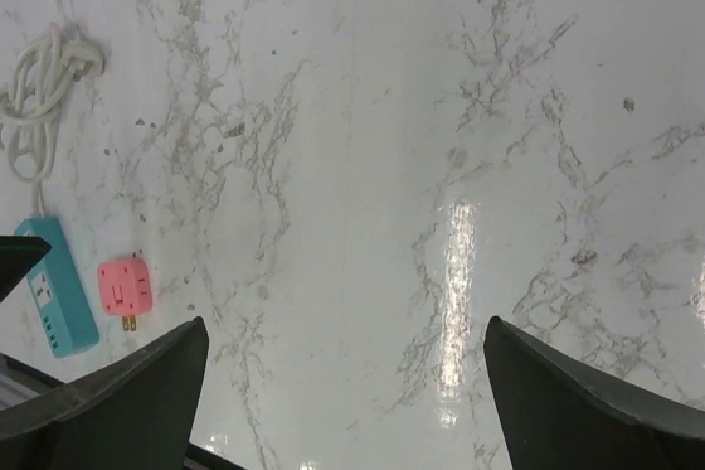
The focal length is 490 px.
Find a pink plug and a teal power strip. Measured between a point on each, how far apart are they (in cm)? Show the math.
Pink plug: at (125, 294), depth ≈ 48.6 cm
Teal power strip: at (67, 319), depth ≈ 53.1 cm
Gap in the image plane ≈ 9.0 cm
Depth gap = 53.1 - 48.6 = 4.5 cm
Total distance = √(gap in the image plane² + depth gap²) = √(9.0² + 4.5²) = 10.1 cm
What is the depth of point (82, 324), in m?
0.54
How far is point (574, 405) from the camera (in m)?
0.09
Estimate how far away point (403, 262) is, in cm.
33.7
